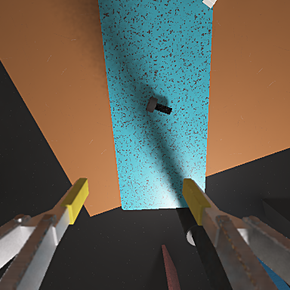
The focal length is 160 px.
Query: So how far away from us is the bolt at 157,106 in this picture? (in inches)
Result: 16.2 in
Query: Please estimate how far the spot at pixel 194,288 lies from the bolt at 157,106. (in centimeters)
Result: 244.6 cm
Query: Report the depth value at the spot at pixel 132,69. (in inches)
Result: 16.1 in
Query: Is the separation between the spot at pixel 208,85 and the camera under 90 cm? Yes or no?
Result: yes
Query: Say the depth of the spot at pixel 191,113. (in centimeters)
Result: 44.8 cm
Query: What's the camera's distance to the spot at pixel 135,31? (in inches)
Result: 15.3 in
